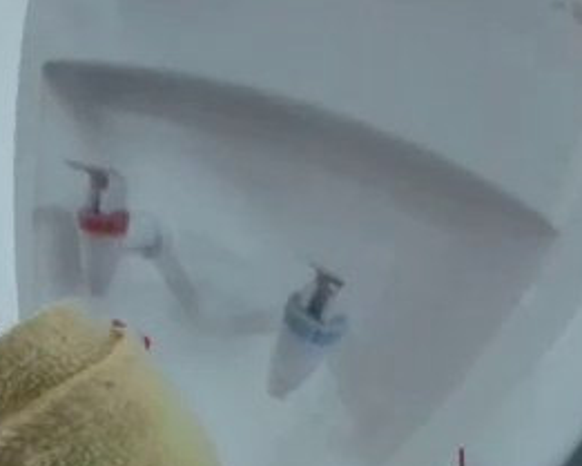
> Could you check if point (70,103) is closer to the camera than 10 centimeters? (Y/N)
N
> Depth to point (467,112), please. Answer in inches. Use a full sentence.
In camera coordinates, point (467,112) has a depth of 5.1 inches.
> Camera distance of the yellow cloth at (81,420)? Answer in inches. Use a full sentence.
The yellow cloth at (81,420) has a depth from the camera of 2.0 inches.
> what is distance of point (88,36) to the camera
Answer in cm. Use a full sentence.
Point (88,36) sits 15.0 centimeters from the camera.
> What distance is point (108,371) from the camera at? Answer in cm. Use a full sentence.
From where the picture was taken, point (108,371) is about 6.0 centimeters away.
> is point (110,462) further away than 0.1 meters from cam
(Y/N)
N
